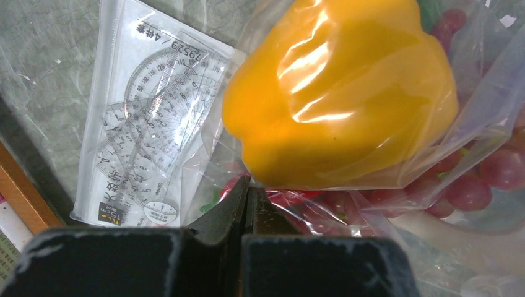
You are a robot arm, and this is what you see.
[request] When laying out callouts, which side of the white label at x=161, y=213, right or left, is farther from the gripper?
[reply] Left
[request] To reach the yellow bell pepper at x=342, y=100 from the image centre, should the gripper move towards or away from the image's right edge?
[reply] Towards
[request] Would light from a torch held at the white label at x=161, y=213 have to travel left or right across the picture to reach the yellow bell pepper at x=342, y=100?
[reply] Right
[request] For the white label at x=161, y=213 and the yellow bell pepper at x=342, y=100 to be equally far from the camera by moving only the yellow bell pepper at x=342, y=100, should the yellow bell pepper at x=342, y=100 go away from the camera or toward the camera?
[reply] Away from the camera
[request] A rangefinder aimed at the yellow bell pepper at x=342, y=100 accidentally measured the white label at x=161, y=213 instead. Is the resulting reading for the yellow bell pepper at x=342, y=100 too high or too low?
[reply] Too high
